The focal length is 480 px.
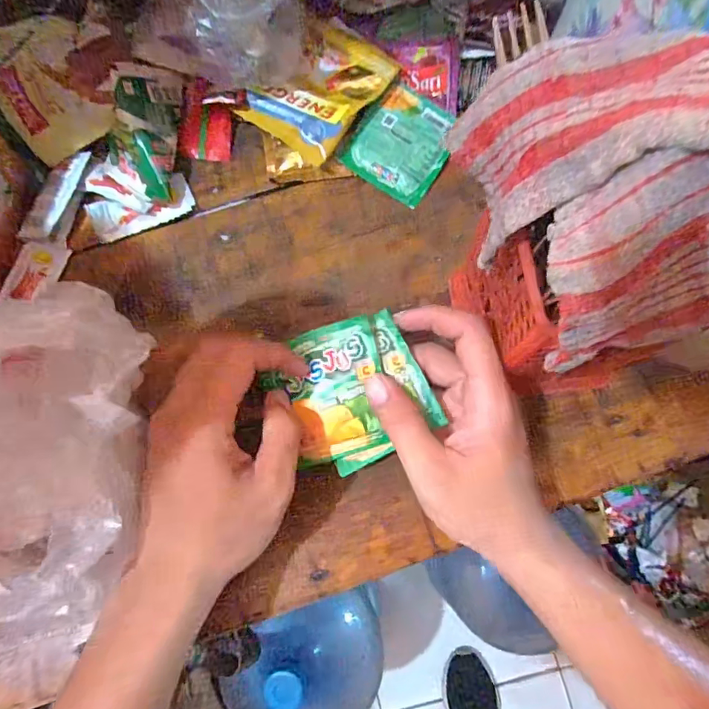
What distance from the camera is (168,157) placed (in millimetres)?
361

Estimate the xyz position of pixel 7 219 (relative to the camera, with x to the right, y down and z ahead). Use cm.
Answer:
(-25.2, -9.8, 34.8)

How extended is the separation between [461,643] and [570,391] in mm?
952

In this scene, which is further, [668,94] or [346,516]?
[346,516]

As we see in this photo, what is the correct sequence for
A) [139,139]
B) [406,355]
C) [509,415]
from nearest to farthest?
[509,415] < [406,355] < [139,139]

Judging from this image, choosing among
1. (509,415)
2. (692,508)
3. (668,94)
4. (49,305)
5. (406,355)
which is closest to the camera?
(668,94)

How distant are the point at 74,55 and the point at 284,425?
0.332 metres

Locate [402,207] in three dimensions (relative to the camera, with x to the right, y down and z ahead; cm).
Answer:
(3.6, -11.2, 36.4)

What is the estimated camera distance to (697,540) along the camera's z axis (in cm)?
101.2

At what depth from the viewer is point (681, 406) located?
31.8 cm

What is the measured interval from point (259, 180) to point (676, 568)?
114.4 centimetres

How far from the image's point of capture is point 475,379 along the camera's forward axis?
25.6cm

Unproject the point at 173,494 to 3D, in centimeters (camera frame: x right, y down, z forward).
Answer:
(-9.1, 7.0, 24.1)

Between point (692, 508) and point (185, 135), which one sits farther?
point (692, 508)

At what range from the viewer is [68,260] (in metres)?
0.355

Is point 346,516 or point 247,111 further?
point 247,111

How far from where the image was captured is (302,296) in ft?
1.144

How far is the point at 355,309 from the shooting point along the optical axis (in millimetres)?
345

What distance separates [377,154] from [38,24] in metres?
0.261

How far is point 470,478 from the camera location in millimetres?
247

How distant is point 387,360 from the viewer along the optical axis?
286 millimetres

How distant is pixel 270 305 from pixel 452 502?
0.185 m

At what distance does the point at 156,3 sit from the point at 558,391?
0.408 m
